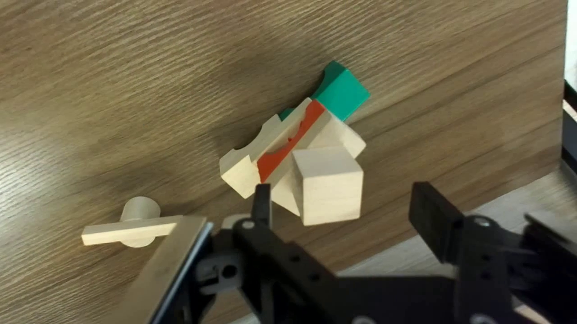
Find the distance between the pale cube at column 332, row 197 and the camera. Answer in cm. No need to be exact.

From the viewpoint of this photo, the pale cube at column 332, row 197 is 17 centimetres away.

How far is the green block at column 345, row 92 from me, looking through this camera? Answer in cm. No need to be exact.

Along the camera's viewing axis, the green block at column 345, row 92 is 24 centimetres out.

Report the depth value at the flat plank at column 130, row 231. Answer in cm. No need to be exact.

In camera coordinates, the flat plank at column 130, row 231 has a depth of 24 centimetres.

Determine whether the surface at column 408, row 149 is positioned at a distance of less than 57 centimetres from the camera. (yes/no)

yes

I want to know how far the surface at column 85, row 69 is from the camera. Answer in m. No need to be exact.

The camera sees the surface at column 85, row 69 at a depth of 0.23 metres.

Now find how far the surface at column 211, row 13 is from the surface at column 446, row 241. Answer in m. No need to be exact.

The surface at column 211, row 13 lies at a distance from the surface at column 446, row 241 of about 0.20 metres.

